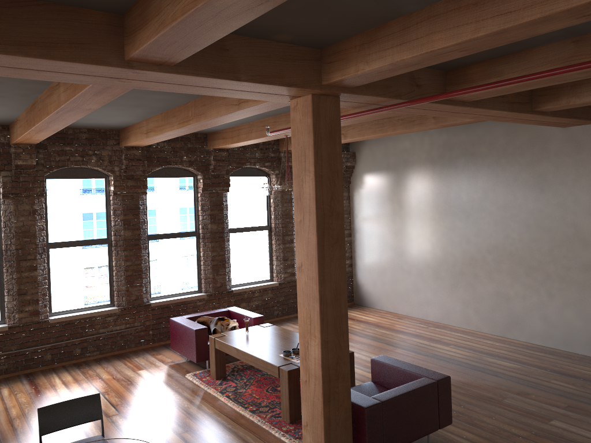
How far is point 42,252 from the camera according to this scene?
720 cm

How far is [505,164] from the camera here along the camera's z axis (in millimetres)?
7710

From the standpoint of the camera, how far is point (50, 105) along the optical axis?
184 inches

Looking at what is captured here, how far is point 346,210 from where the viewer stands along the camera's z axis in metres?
10.5

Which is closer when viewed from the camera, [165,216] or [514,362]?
[514,362]

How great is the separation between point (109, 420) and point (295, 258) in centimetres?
490

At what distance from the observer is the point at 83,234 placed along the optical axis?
766 centimetres

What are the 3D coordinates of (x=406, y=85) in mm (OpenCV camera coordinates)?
(946, -966, 4374)

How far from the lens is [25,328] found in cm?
702

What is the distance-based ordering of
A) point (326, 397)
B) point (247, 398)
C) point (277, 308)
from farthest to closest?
point (277, 308) → point (247, 398) → point (326, 397)

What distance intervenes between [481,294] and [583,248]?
1.79 metres

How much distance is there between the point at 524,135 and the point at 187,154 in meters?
5.20

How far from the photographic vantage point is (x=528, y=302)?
7.49 metres

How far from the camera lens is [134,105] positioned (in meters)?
5.83

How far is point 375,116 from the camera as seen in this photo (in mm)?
5570

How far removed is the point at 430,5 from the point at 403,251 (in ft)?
22.6

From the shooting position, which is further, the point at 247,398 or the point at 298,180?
the point at 247,398

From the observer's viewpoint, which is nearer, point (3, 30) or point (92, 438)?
point (3, 30)

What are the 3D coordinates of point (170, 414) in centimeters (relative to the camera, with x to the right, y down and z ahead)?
(-134, 233, 549)

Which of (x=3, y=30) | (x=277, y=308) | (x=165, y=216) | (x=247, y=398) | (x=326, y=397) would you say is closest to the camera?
(x=3, y=30)

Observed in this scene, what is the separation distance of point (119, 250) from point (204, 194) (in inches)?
65.4

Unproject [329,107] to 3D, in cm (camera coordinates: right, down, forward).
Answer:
(27, -72, 403)

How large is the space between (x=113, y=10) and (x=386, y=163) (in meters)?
7.35
